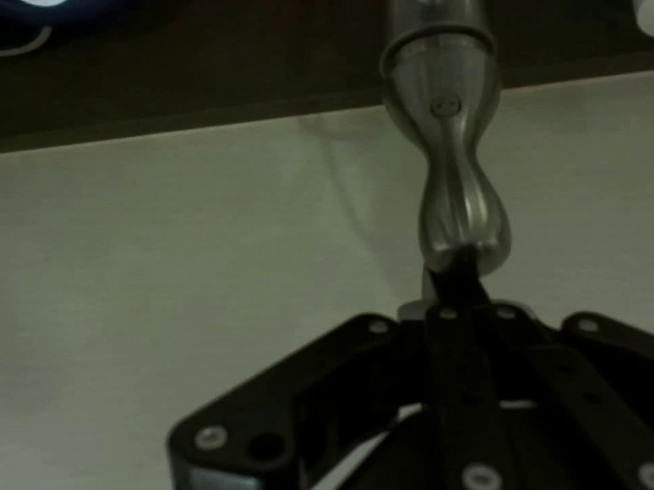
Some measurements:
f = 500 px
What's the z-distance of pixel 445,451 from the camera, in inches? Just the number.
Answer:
2.9
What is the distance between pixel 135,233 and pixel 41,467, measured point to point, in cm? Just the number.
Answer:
17.9
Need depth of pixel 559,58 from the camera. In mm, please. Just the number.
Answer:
289
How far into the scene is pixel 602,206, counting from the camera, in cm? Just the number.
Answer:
29.0
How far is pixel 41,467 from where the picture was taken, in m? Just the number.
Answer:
0.368
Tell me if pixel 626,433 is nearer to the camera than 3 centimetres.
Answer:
no
